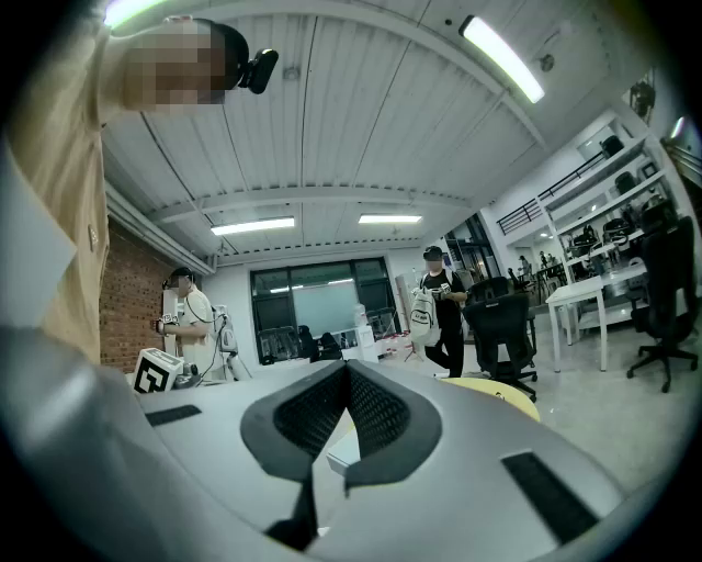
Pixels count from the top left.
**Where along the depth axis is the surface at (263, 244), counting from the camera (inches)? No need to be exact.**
150 in.

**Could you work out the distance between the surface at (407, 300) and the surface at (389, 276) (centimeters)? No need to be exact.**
101 cm.

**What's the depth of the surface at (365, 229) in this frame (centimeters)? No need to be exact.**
414 cm.

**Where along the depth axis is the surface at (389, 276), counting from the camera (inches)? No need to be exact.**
194 in.

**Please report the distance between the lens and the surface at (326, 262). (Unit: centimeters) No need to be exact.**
483 cm.

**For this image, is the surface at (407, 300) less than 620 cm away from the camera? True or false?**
True.

